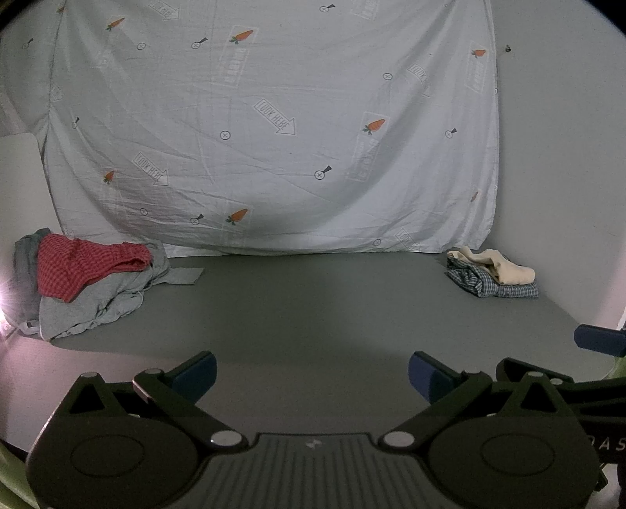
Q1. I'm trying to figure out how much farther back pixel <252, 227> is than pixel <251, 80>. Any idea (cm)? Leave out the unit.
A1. 21.5

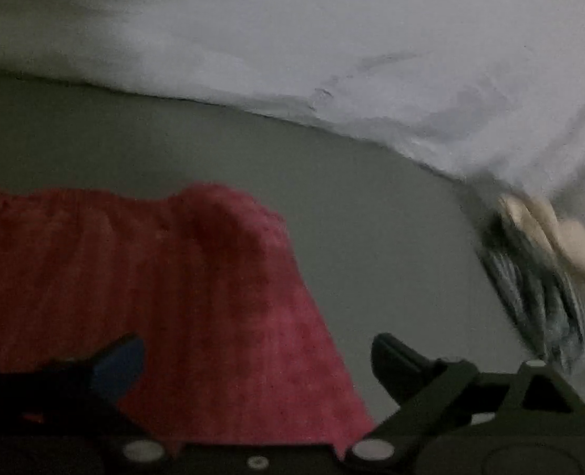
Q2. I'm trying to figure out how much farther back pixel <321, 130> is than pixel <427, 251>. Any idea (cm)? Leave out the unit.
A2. 10.0

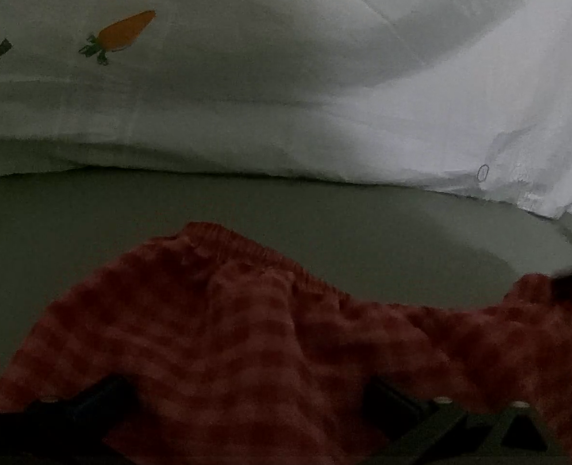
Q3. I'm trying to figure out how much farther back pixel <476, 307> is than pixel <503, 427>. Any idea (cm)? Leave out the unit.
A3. 16.8

